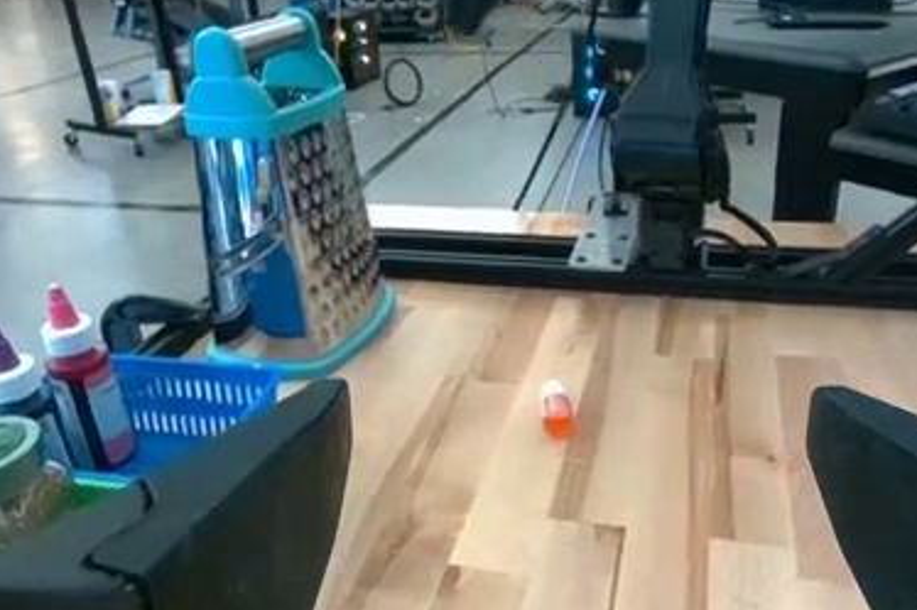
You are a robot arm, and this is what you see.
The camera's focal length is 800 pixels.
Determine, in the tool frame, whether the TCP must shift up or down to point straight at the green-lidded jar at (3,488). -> Move down.
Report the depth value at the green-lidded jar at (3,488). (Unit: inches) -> Looks like 12.9in.
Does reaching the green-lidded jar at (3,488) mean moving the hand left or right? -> From what I can see, left.
